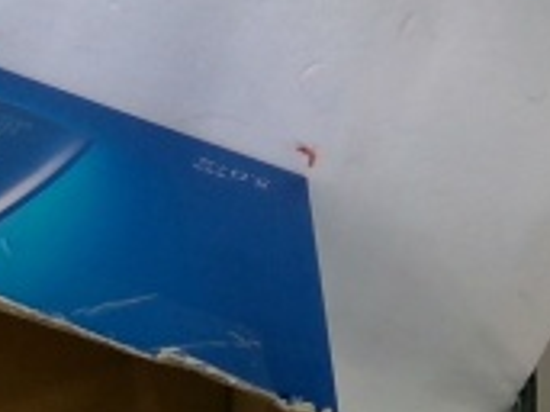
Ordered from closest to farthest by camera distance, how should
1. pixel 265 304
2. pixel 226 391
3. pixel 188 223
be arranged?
pixel 265 304
pixel 188 223
pixel 226 391

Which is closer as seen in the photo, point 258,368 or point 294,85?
point 258,368

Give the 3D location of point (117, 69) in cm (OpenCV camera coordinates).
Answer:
(-6.9, -6.0, 29.8)

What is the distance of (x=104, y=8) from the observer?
11.33 inches

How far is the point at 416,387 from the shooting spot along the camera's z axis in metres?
0.362

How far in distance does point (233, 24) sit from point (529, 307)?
7.64 inches

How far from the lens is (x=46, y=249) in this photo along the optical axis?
181mm

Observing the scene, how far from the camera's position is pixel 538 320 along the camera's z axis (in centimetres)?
34.9

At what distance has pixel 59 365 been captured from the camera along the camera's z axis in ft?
0.943

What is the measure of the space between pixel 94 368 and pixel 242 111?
0.127 m

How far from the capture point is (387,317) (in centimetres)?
34.7

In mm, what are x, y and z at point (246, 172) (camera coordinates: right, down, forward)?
(-13, -15, 293)

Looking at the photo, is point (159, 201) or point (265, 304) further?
point (159, 201)

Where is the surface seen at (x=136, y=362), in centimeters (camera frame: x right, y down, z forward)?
(-6.1, 6.8, 30.9)

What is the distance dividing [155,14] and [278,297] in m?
0.145

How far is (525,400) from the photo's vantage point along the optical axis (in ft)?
1.189

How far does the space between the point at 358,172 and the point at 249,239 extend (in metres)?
0.098

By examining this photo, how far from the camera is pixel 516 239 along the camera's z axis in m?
0.333

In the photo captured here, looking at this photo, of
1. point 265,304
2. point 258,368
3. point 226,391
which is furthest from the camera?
point 226,391

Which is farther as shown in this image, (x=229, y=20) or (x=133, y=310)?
(x=229, y=20)

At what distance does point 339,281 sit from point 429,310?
4.6cm

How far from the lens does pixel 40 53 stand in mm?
295

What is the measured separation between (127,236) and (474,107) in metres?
0.175
